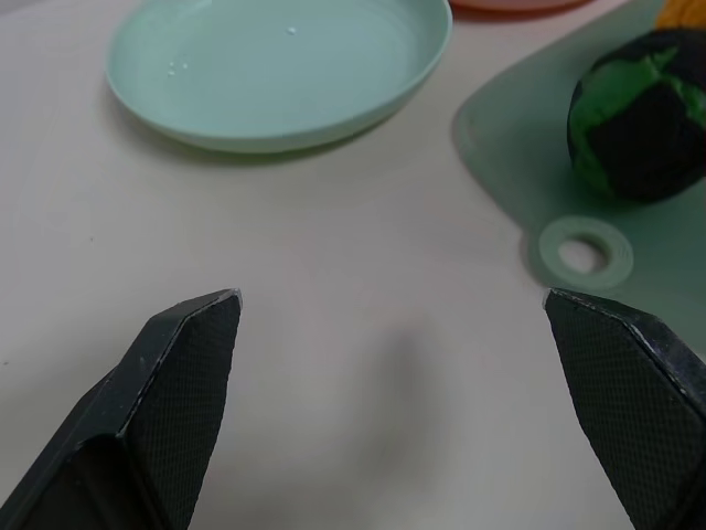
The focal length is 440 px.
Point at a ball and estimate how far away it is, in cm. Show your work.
Position in the image: (640, 114)
Opposite edges: (636, 38), (636, 201)
Size in the image = 201 - 38 = 163 px
Actual size ~ 5.8 cm
Depth = focal length * actual size / size in the image = 440 * 5.8 / 163 = 15.7 cm
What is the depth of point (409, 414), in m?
0.139
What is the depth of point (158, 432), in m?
0.062
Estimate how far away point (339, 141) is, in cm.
22.2
